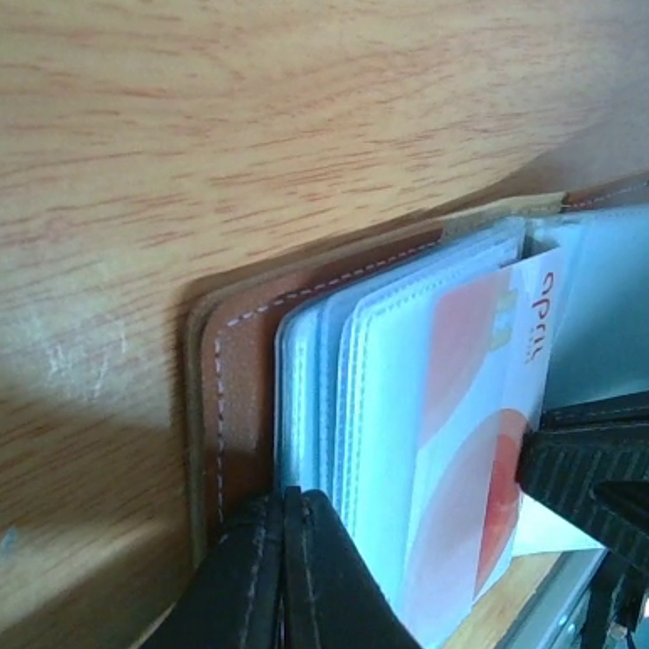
Query: gap between jaw tips and the card holder at x=242, y=350 in inches? Leave out the unit.
Result: 1.1
